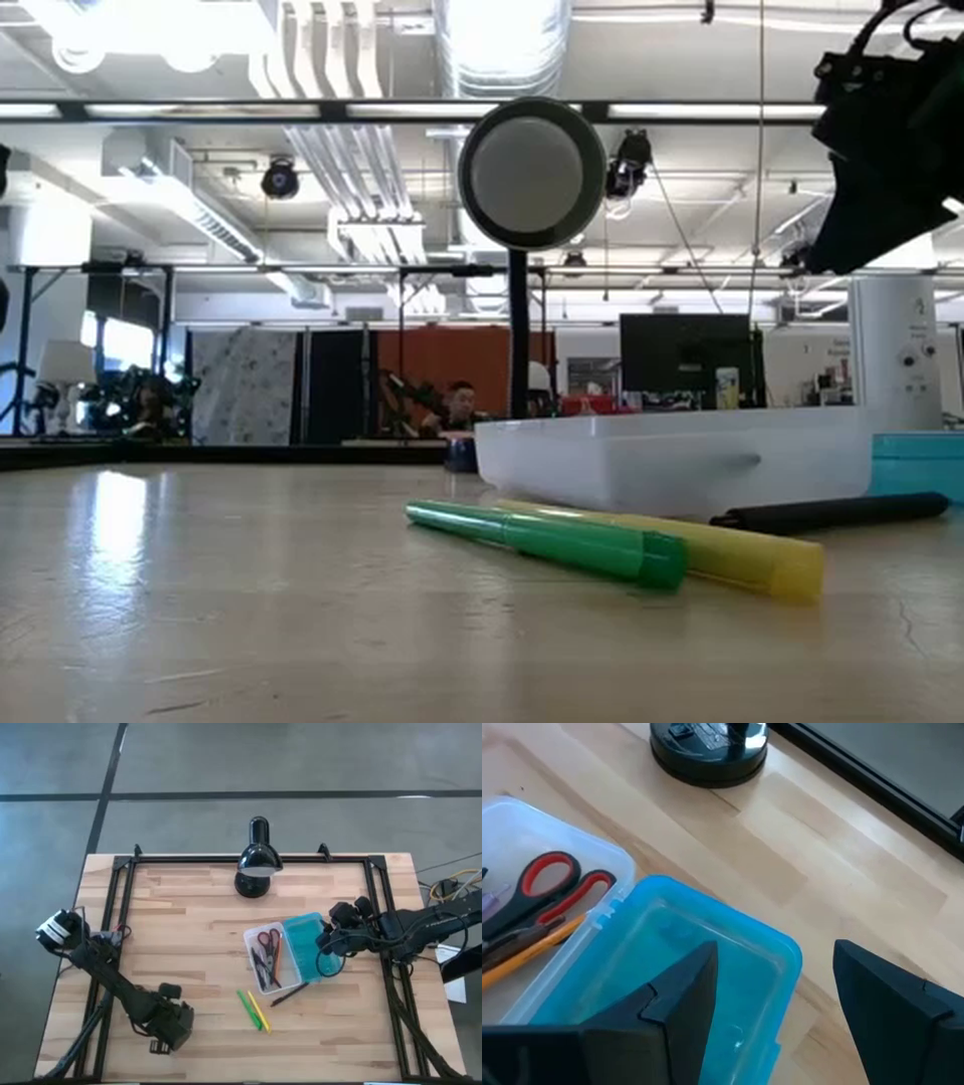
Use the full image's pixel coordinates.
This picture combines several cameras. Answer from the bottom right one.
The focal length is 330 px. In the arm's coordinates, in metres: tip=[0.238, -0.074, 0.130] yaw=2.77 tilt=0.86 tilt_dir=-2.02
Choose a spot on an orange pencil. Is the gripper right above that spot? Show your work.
Orange pencil: pixel (505, 964)
Spot straight below the gripper: (747, 1022)
Offset right in the picture ≈ -0.159 m
Offset up in the picture ≈ 0.027 m
Picture right, in the arm's axes = (cos(yaw), sin(yaw)) = (cos(2.77), sin(2.77)) = (-0.932, 0.363)
Picture up, in the arm's axes = (-sin(yaw), cos(yaw)) = (-0.363, -0.932)
Move = offset right · picture right + offset up · picture up = -0.159 · (-0.932, 0.363) + 0.027 · (-0.363, -0.932) = (0.138, -0.083) m
Target = tip + move = (0.238, -0.074) + (0.138, -0.083) = (0.376, -0.157) m
Distance to move = √(0.138² + (-0.083)²) = 0.161 m
Lined up (within 0.02 m)? 0.161 ≥ 0.02, so no
